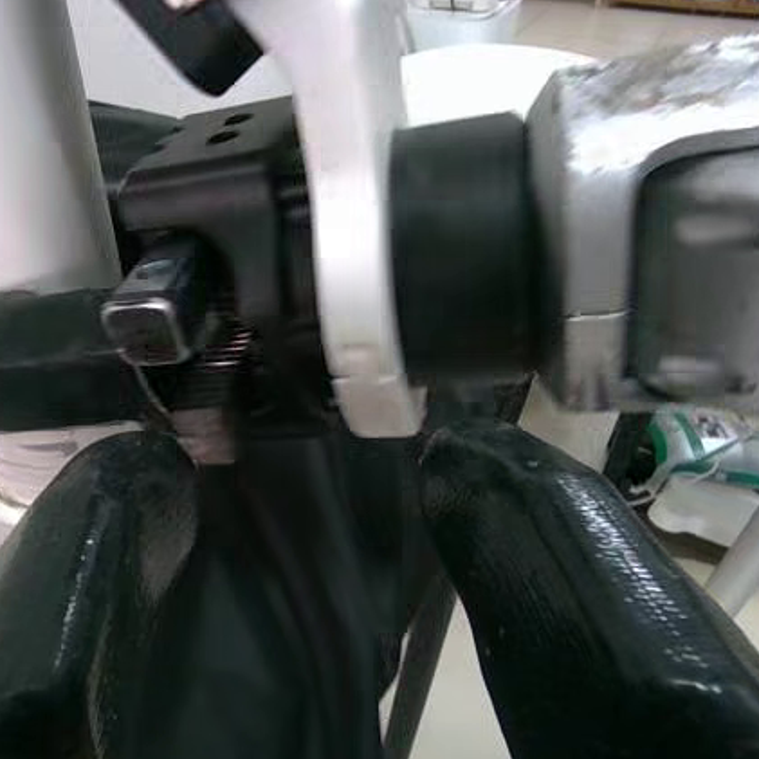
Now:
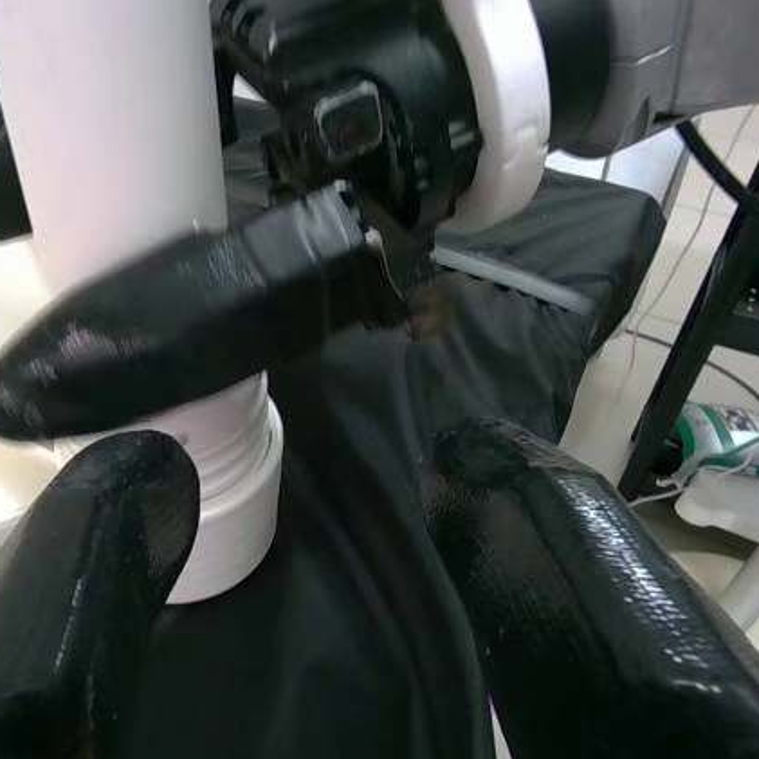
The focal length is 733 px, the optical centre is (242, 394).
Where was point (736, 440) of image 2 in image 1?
[706, 447]
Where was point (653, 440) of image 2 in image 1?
[627, 447]
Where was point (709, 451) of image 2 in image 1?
[681, 458]
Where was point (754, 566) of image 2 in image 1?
[726, 570]
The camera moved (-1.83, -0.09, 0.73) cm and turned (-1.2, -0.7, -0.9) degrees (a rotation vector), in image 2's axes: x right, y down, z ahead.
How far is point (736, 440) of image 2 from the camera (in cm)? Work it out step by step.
Same point in image 1: (706, 447)
Lens distortion: small
Corrected for the turn = (706, 447) rotated by (1.2, 0.7, 0.9) degrees = (717, 439)
Parallax in x = 717 - 736 = -19 px
Pixels from centre = 717 - 242 = 475 px
Depth = (focal length * move right - pixels from centre * move ahead) / parallax = (733 * (-1.83) - 475 * 0.73) / (-19) = (-1341.39 - 346.75) / (-19) = -1688.14 / (-19) = 88.8 cm
